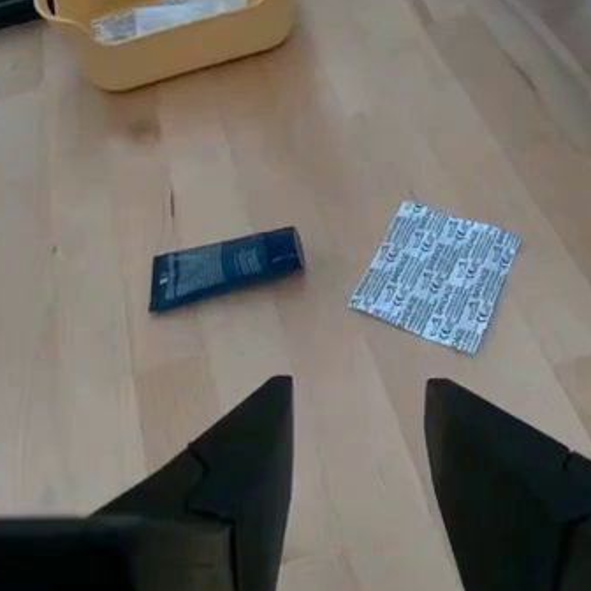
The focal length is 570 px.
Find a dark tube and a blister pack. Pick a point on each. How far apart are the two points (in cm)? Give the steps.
Dark tube: pixel (226, 269), depth ~ 35.8 cm
Blister pack: pixel (438, 275), depth ~ 36.0 cm
Difference in the image plane ~ 13.4 cm
Depth difference = 36.0 - 35.8 = 0.2 cm
Distance = sqrt(difference in the image plane**2 + depth difference**2) = sqrt(13.4**2 + 0.2**2) = 13.4 cm
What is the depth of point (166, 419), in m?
0.331
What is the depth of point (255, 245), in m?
0.358
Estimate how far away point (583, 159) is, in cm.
39.6
